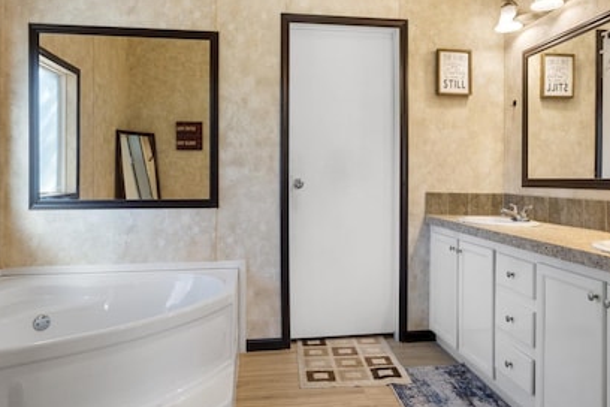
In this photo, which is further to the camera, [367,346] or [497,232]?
[367,346]

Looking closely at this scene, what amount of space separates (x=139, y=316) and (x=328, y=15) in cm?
211

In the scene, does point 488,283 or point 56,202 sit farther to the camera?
point 56,202

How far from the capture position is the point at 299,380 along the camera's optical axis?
97.1 inches

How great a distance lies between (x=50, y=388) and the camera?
4.54 feet

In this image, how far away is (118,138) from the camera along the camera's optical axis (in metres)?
2.72

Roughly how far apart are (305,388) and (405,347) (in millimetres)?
834

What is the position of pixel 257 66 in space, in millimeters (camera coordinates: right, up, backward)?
(-291, 858, -2765)

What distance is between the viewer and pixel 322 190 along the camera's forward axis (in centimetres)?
298

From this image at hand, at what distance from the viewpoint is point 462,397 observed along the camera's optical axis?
225 cm

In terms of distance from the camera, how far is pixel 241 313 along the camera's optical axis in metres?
2.82

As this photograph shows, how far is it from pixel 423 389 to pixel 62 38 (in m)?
2.83

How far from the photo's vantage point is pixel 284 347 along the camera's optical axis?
289cm

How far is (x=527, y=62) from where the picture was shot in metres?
2.73

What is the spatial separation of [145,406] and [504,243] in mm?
1635

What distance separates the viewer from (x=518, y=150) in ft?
9.28

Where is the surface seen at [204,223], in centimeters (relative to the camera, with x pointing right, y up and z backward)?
(-62, -12, -278)

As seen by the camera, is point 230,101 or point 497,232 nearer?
point 497,232

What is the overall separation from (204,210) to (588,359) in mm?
2084

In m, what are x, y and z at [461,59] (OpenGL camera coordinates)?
(1.05, 0.97, -2.90)

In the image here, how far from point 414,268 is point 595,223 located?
1125 mm
